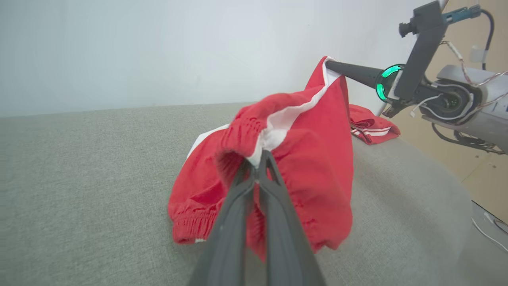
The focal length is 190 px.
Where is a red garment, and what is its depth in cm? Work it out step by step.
Pixel: (373, 128)
Endpoints: (363, 140), (376, 116)
Size in the image = sqrt((376 - 363)^2 + (140 - 116)^2) = 27 px
Physical size ≈ 6.5 cm
Depth = focal length * physical size / size in the image = 190 * 6.5 / 27 = 45.7 cm
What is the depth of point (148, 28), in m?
0.422
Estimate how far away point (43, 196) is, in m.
0.176
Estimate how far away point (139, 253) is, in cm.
16.5
